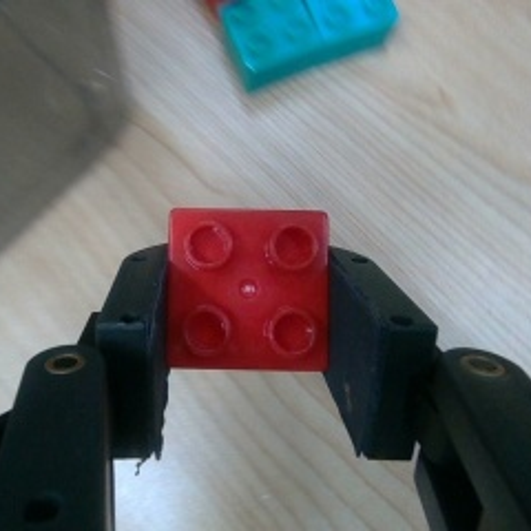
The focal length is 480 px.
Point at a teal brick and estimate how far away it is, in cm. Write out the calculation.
Pixel: (306, 34)
Opposite edges: (226, 45), (375, 45)
Span in the image = 375 - 226 = 149 px
Actual span ≈ 6.2 cm
Depth = focal length · actual span / span in the image = 480 · 6.2 / 149 = 20.0 cm
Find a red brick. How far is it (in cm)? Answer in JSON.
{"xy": [248, 288], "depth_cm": 10.2}
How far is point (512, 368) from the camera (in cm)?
6.9
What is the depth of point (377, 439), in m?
0.079
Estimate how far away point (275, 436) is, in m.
0.178
